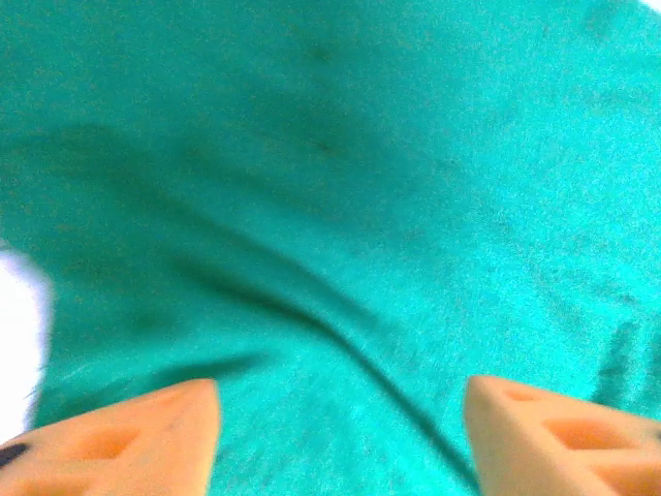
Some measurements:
Tell me how much farther the gripper must advance to line up with the green cloth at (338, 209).
=> 5.5 centimeters.
Determine the lateral and vertical displacement of the end effector required to align it with the green cloth in the end effector's frame.
=> Left by 0.1 centimeters, up by 2.6 centimeters.
